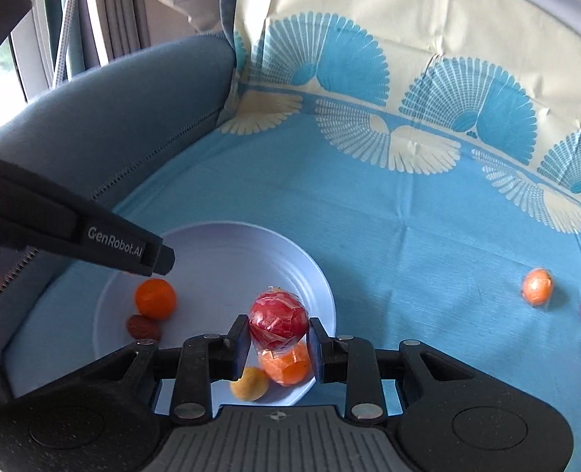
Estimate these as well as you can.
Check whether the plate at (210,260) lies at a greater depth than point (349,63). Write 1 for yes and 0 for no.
0
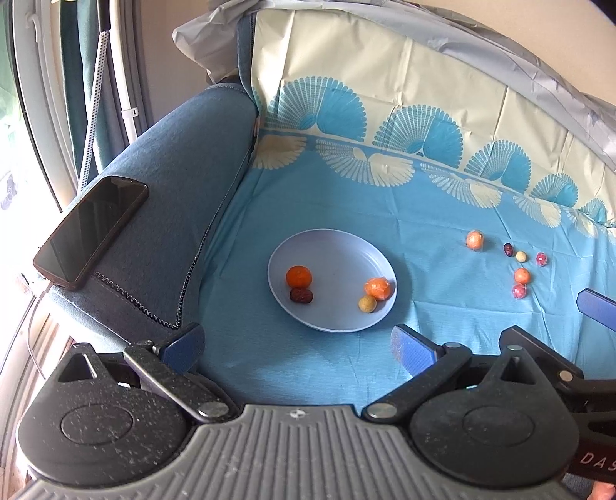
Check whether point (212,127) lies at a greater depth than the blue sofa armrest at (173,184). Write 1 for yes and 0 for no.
1
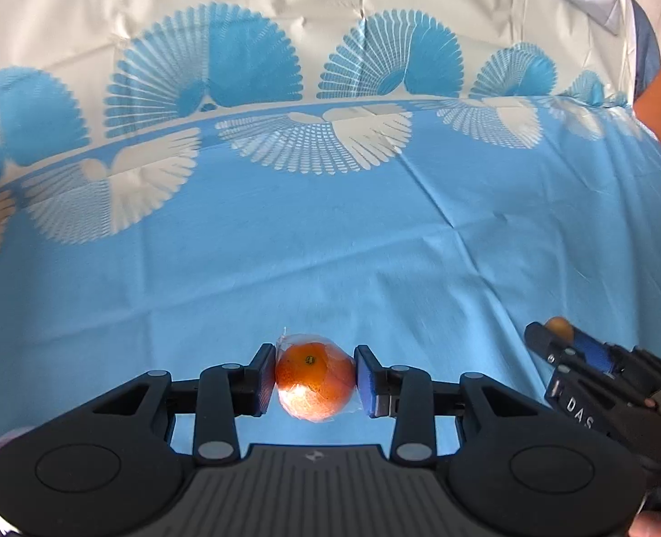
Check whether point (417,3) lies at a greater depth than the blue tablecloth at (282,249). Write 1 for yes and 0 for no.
1
